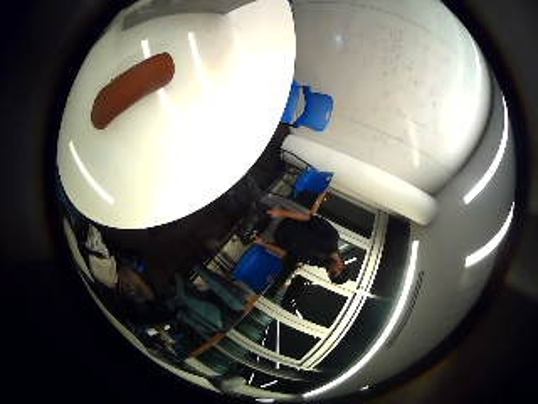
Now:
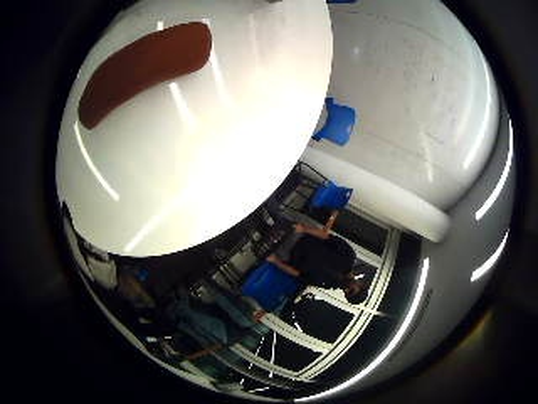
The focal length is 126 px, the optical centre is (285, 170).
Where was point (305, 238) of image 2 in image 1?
[288, 219]
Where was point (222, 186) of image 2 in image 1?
[195, 166]
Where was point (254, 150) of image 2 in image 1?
[220, 137]
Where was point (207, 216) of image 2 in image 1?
[185, 192]
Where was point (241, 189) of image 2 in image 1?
[212, 170]
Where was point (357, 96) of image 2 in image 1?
[334, 83]
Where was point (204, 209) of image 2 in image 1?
[182, 186]
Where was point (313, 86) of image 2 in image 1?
[275, 78]
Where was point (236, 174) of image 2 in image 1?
[206, 157]
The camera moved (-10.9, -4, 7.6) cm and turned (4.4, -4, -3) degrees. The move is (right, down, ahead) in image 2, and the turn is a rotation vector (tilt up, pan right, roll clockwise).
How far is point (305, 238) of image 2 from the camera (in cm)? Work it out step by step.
In image 1: (288, 219)
Lens distortion: too large to triangulate
Depth by eye ≈ 101.6 cm
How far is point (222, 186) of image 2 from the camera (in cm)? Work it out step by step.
In image 1: (195, 166)
Lens distortion: too large to triangulate
Depth by eye ≈ 31.5 cm
